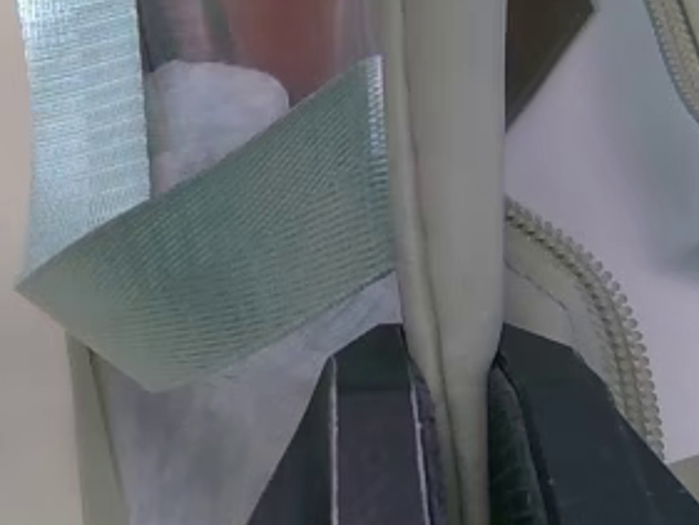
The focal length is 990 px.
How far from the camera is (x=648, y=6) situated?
113 millimetres

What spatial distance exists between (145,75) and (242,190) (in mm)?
73

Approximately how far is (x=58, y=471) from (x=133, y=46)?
86mm

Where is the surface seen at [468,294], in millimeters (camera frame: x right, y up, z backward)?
(10, -3, -81)

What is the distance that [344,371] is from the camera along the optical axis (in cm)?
7.8

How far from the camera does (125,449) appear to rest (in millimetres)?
190

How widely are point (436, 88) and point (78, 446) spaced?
0.451 ft

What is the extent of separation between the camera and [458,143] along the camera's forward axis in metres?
0.09

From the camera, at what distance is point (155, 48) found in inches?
6.65

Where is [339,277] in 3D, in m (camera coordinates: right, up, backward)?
(-0.001, -0.002, -0.099)

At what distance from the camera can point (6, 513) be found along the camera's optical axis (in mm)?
187

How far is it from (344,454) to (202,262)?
52 millimetres

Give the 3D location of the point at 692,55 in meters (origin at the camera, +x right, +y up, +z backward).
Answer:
(0.038, 0.023, -0.111)

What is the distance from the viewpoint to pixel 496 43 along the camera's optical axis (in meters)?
0.09

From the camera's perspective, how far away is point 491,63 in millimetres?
88

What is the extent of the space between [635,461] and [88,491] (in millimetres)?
145

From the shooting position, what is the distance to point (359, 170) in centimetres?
9.1
